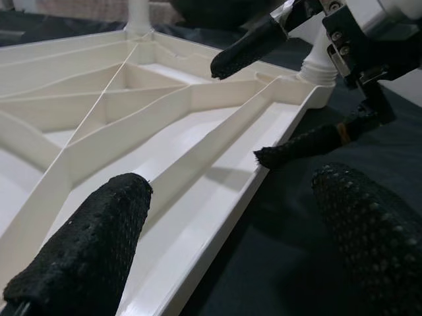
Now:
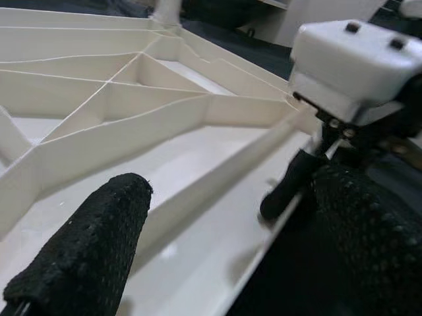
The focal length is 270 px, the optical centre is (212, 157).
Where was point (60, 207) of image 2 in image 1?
hidden
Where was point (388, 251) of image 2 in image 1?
on the gripper
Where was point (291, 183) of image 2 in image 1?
moved
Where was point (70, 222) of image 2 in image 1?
on the gripper
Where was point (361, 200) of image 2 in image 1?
on the gripper
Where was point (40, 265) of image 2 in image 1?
on the gripper
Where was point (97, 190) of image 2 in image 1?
on the gripper
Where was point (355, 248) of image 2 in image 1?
on the gripper
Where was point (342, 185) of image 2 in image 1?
on the gripper
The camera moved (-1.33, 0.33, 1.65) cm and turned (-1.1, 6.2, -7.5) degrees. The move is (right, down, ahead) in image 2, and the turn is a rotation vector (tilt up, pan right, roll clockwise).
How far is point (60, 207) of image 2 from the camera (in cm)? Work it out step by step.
Match in image 1: hidden, so can't triangulate
Depth ≈ 15.5 cm
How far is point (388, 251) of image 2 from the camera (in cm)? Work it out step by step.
Match in image 1: it moves with the camera, so can't triangulate
Depth ≈ 6.2 cm
